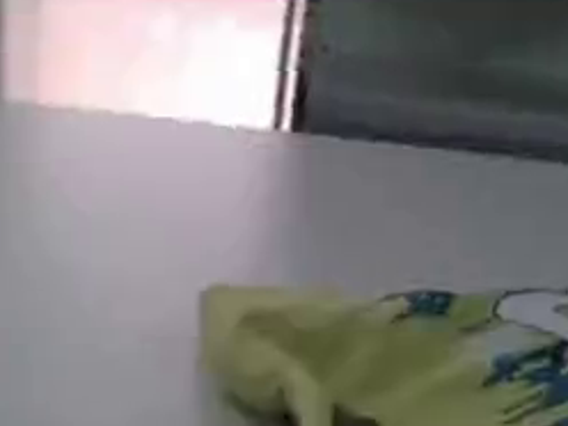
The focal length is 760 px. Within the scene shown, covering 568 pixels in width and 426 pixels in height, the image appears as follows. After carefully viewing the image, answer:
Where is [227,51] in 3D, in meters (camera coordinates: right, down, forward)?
(-0.128, -0.361, 1.714)

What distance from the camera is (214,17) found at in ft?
5.550

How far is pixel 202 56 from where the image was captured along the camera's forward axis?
172.0cm

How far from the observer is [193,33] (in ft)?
5.593

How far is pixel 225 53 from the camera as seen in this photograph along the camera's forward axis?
1717 mm

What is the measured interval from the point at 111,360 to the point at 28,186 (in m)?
0.193

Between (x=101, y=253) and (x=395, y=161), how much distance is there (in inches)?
11.21

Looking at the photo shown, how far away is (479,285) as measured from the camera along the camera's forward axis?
363 millimetres

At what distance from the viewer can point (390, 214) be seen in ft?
1.483

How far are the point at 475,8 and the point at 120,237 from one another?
1262 mm

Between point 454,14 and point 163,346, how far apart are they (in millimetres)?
1335

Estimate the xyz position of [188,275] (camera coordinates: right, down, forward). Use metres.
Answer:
(-0.043, 0.028, 0.336)

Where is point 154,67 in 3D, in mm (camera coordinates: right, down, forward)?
(-296, -330, 1733)

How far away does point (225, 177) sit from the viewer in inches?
18.98

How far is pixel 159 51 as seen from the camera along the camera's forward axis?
1722 mm

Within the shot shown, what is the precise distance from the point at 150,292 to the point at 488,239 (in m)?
0.209

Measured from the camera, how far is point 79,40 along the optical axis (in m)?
1.723
